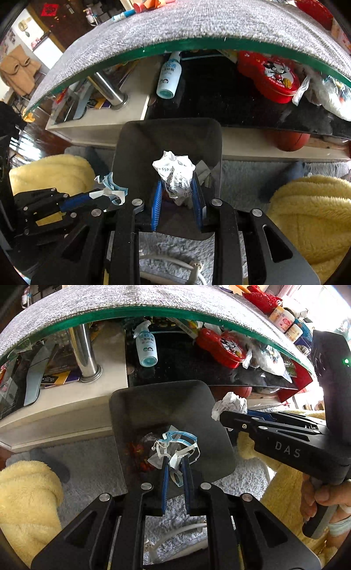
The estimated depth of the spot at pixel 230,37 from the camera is 64 millimeters.
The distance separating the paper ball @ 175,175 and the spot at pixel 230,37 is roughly 109 millimeters.
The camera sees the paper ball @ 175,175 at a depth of 100 millimeters.
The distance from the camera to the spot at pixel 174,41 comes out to 77 millimeters.
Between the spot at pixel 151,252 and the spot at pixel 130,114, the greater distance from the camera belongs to the spot at pixel 151,252.
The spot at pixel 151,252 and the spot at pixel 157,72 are 558 millimeters apart.
